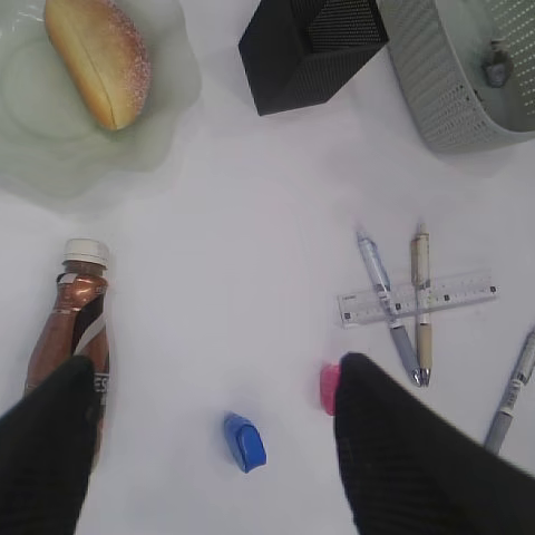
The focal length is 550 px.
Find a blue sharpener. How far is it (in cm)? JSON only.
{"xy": [244, 439], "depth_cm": 41.0}
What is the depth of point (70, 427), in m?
0.100
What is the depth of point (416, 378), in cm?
48.3
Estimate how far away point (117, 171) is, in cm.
45.7
